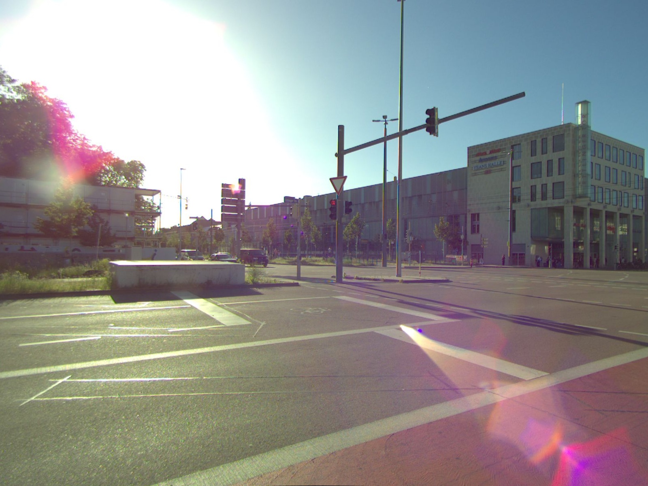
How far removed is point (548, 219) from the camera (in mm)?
63836

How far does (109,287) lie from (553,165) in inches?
2638

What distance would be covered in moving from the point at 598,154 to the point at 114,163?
78801 mm

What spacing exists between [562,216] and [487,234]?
12.5m

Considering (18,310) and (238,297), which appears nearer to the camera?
(18,310)

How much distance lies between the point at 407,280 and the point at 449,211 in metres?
64.6

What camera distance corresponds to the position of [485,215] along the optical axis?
71.0m

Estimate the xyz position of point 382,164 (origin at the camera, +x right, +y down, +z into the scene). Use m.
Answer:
(5.96, -7.70, 40.75)

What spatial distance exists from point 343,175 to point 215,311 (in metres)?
9.32

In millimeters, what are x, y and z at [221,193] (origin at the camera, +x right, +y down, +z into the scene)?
(-8415, -3859, 32506)

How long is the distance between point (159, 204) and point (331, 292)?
40.8 metres

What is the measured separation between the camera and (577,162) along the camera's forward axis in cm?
5987

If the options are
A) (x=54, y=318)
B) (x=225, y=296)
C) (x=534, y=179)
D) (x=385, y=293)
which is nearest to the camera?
(x=54, y=318)

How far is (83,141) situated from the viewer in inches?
1974

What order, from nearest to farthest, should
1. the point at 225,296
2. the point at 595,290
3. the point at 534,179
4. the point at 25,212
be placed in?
1. the point at 225,296
2. the point at 595,290
3. the point at 25,212
4. the point at 534,179

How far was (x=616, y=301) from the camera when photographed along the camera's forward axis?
11310 millimetres

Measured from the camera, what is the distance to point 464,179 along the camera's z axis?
2949 inches

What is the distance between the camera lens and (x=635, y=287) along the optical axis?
1596 cm

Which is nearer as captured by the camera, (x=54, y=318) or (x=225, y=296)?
(x=54, y=318)

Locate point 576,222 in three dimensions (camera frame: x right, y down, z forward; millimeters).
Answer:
(38873, -3032, 61940)

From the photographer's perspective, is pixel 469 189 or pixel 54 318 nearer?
pixel 54 318

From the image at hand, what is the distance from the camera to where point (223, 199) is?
32511 mm

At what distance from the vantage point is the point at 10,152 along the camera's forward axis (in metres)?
50.4
